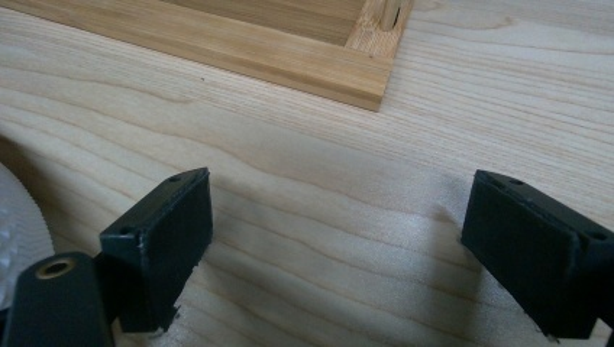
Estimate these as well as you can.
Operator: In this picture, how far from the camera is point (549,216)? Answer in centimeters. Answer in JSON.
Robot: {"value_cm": 6.2}
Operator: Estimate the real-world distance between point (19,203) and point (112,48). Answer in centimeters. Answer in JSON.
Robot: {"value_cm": 7.9}
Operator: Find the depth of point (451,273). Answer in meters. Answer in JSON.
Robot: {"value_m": 0.095}
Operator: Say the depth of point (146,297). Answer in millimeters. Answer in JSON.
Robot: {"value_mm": 62}
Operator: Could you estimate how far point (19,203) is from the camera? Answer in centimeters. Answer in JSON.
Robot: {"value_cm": 9.6}
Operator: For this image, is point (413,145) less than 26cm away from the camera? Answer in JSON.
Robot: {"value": true}
